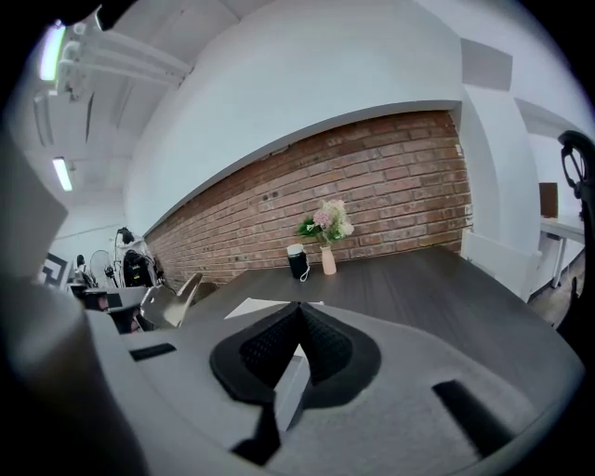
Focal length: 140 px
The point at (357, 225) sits 67 cm from the camera.
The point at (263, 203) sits 82 cm from the camera.
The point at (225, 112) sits 64 cm from the camera.
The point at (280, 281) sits 67 cm from the camera.
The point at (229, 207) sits 92 cm from the camera.
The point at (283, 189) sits 76 cm from the camera.
